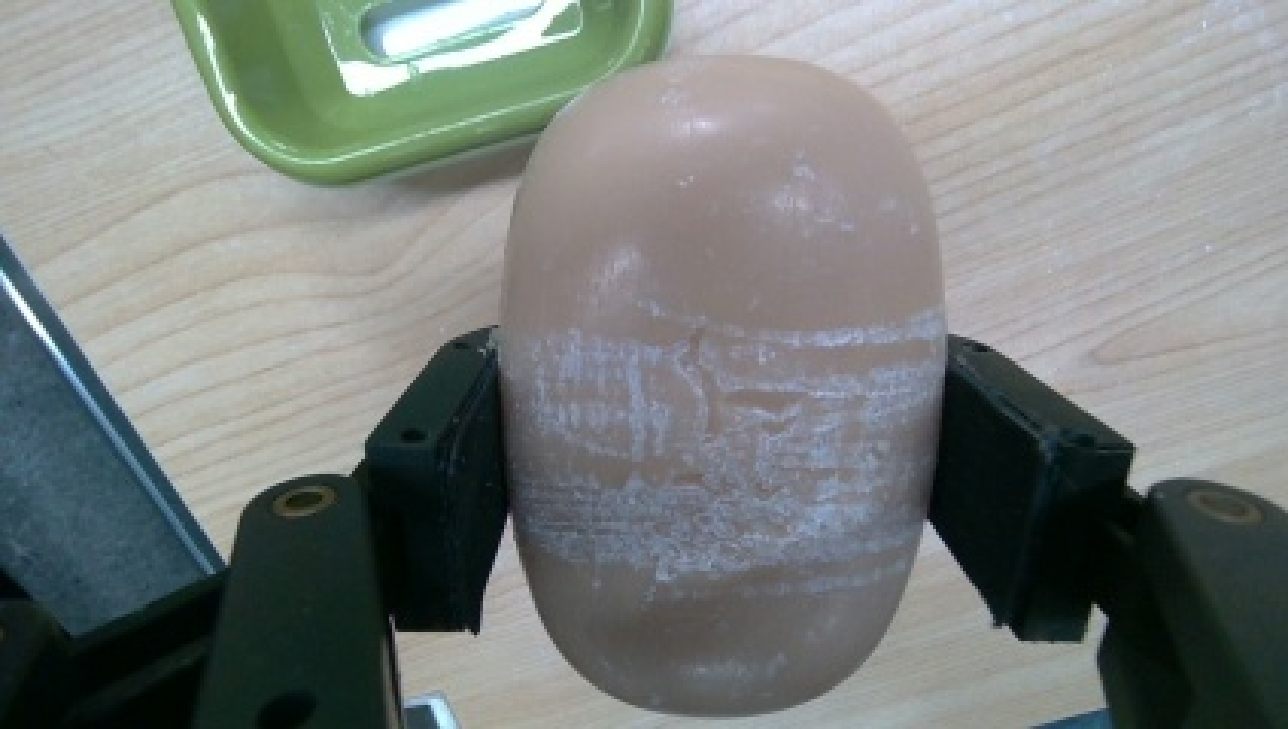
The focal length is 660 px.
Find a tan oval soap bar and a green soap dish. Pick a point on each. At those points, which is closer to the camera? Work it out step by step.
Tan oval soap bar: pixel (721, 311), depth ≈ 6.9 cm
Green soap dish: pixel (363, 89), depth ≈ 15.4 cm
Comparison: 6.9 < 15.4
Closer: tan oval soap bar
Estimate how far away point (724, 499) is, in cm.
7.4
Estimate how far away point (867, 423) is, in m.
0.074
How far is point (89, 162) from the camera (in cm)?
16.9
